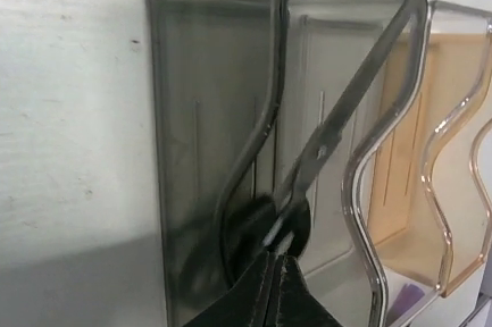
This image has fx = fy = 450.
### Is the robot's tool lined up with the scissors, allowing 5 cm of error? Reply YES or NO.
YES

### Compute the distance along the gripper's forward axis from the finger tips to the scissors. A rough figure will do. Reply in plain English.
Estimated 4 cm.

